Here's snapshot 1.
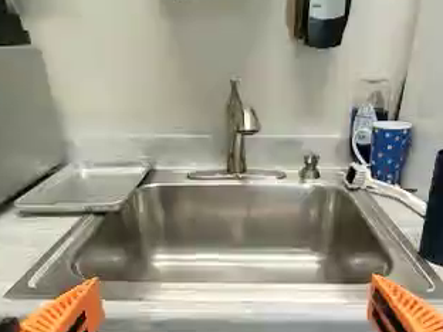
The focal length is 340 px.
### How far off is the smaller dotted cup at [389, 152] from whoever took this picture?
78.6 cm

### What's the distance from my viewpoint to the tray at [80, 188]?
83.6 cm

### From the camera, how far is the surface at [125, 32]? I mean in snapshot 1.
90.7 cm

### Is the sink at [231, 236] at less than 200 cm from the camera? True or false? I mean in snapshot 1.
True

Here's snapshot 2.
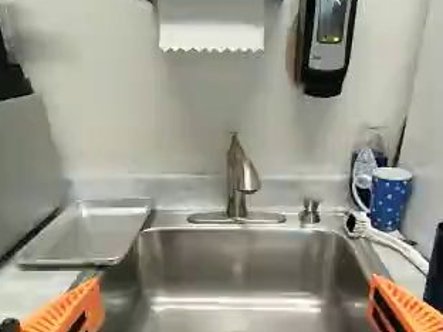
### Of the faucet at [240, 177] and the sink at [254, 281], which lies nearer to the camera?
The faucet

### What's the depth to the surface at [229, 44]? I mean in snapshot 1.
91.2 cm

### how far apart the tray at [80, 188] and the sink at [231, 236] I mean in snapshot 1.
39.8 cm

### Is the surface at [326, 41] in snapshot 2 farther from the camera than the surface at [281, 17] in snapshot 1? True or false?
False

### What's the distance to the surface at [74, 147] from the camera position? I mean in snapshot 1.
99.4 cm

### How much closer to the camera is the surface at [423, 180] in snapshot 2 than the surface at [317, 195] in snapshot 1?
11.6 cm

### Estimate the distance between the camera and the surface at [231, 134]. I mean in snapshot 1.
84.1 cm

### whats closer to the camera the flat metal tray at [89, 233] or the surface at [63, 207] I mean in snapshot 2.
The flat metal tray at [89, 233]

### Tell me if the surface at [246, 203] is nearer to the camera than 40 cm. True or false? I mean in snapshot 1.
False

